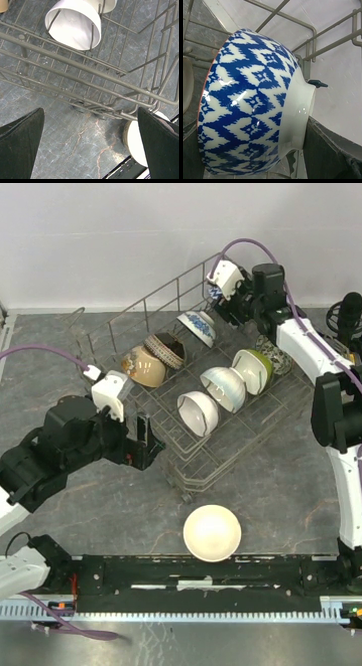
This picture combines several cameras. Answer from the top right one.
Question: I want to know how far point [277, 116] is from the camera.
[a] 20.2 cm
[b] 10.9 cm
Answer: [b]

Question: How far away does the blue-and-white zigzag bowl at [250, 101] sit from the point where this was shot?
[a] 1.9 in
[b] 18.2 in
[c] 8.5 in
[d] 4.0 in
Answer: [d]

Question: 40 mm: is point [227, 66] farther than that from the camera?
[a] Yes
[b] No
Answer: [a]

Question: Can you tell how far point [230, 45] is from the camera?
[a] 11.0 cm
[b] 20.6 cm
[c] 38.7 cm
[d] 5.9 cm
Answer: [a]

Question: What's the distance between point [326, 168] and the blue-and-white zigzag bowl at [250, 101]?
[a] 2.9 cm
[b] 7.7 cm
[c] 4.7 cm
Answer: [c]

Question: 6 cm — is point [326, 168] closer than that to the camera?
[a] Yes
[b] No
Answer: [b]

